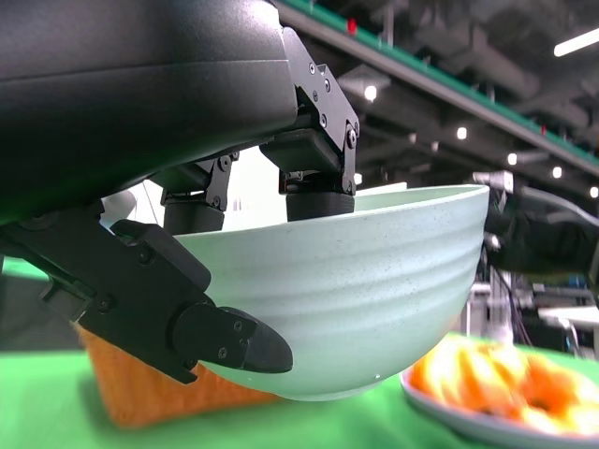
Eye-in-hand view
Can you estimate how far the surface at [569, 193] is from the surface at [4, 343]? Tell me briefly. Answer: It's about 7.95 metres.
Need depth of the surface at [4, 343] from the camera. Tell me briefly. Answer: Estimated at 0.71 metres.
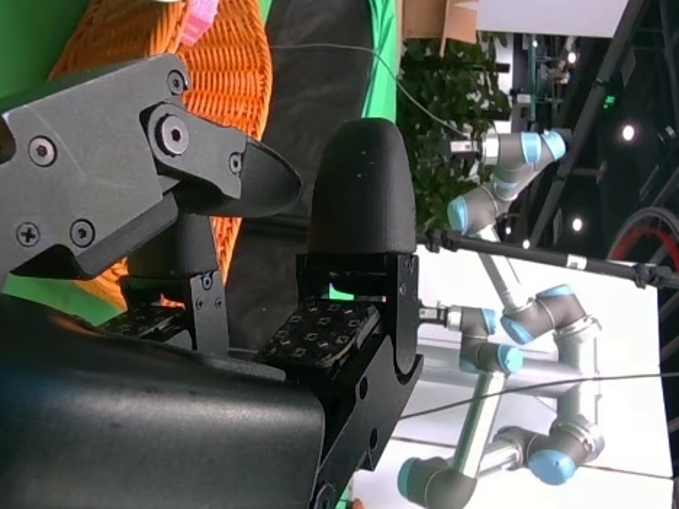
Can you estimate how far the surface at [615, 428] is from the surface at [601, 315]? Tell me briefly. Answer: It's about 0.46 metres.
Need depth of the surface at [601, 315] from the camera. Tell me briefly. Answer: Estimated at 2.09 metres.
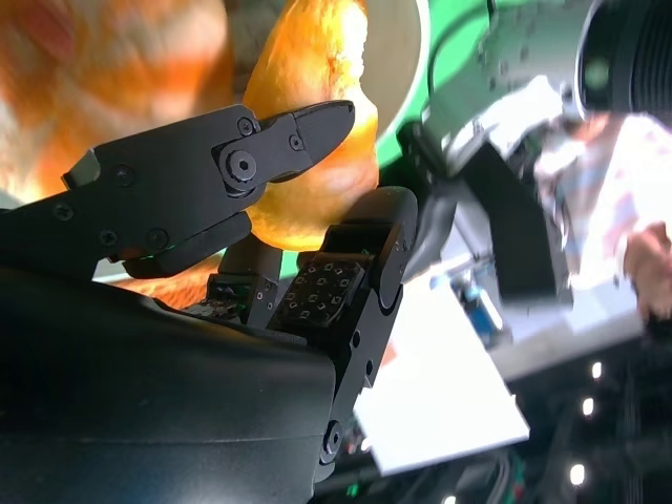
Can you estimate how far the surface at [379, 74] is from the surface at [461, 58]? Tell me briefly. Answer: It's about 0.20 metres.
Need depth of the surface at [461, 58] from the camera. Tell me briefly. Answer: Estimated at 0.35 metres.
